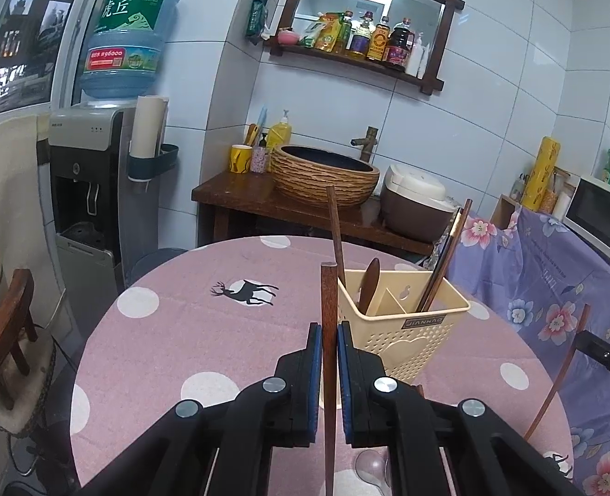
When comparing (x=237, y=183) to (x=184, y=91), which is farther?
(x=237, y=183)

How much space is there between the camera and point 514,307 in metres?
0.849

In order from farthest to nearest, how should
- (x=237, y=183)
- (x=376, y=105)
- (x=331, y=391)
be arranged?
1. (x=376, y=105)
2. (x=237, y=183)
3. (x=331, y=391)

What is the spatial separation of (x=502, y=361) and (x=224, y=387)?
46.9 centimetres

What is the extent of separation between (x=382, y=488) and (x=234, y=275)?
15.77 inches

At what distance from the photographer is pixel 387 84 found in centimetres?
102.8

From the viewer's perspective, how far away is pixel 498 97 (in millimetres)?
955

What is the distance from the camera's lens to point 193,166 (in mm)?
864

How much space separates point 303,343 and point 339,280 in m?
0.161

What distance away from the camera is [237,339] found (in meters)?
0.361

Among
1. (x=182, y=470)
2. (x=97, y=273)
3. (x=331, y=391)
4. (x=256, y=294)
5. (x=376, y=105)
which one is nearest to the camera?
(x=182, y=470)

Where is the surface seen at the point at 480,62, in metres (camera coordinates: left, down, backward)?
(-0.772, -0.866, -0.896)

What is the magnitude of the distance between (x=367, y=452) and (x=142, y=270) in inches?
33.26

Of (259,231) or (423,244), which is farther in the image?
(259,231)

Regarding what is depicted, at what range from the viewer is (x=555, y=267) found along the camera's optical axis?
2.350ft

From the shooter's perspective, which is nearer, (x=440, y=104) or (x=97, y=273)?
(x=97, y=273)

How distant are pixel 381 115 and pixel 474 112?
445 mm

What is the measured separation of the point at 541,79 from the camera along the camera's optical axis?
84.6cm

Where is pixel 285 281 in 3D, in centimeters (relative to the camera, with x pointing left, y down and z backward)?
(3.5, 5.9, -50.5)

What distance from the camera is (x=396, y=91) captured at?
1.037 m

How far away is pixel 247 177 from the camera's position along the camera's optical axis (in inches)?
40.95

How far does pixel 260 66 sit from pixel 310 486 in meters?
1.335

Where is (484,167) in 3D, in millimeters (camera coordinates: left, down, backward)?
(-849, -396, -1122)
